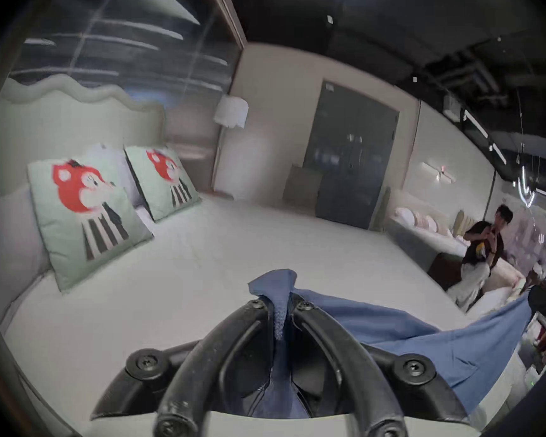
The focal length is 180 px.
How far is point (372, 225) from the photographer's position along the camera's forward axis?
292.4cm

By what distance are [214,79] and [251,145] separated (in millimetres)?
1146

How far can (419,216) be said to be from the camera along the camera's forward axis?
2286 millimetres

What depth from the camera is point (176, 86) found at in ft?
4.058

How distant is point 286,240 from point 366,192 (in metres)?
2.489

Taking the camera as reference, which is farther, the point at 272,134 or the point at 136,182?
the point at 272,134

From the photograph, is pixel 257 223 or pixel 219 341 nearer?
pixel 219 341

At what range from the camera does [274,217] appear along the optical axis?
1143 millimetres

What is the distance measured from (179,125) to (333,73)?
242.7 cm

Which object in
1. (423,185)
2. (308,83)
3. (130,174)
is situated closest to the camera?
(130,174)

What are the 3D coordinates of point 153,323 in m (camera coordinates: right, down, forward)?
(-0.271, 0.231, 0.299)

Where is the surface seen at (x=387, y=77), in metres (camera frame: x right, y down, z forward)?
(1.837, -2.353, 1.932)

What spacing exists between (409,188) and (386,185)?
53.6cm

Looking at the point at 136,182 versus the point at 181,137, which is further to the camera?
the point at 181,137

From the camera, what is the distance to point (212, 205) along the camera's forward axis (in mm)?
1089

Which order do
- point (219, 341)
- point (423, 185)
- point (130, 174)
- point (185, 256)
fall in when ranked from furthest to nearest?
point (423, 185)
point (130, 174)
point (185, 256)
point (219, 341)

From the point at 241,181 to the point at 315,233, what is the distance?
2008mm

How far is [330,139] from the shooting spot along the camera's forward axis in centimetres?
252.3

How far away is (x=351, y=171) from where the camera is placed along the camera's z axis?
2659 mm

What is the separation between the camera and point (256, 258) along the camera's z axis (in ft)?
2.164

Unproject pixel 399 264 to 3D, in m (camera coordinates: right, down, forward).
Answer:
(0.725, 0.267, 0.845)

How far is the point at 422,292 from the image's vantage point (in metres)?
0.596

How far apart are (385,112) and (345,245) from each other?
2.780 metres
